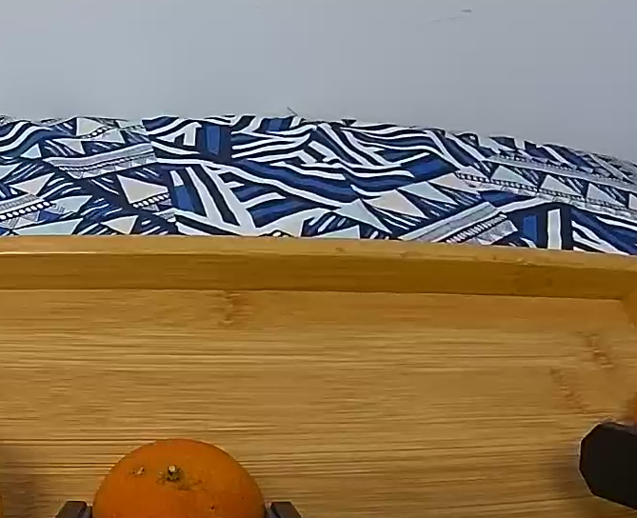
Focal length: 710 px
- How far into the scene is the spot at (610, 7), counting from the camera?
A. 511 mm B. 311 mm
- A
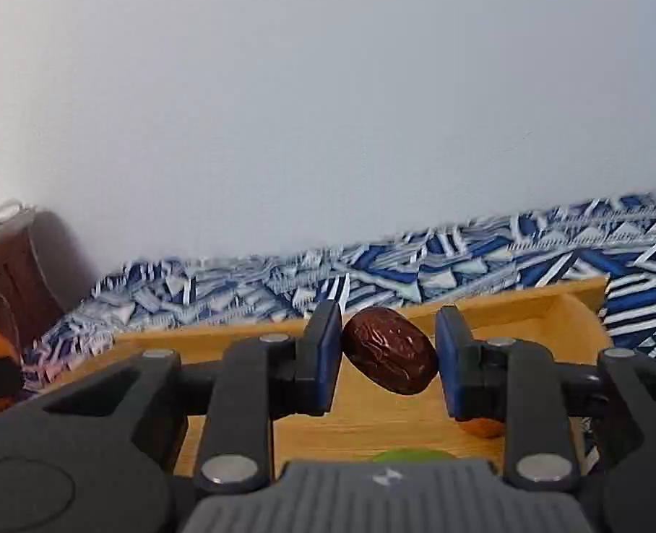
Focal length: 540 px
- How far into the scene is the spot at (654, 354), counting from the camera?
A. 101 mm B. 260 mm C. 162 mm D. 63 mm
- B
